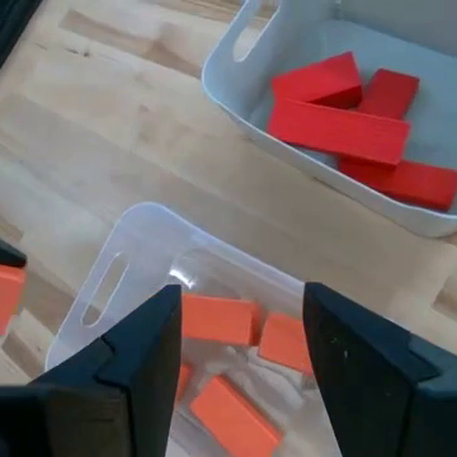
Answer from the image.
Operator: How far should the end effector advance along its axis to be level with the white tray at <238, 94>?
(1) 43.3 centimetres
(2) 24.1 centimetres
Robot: 2
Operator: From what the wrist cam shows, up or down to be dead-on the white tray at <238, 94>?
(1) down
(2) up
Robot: 2
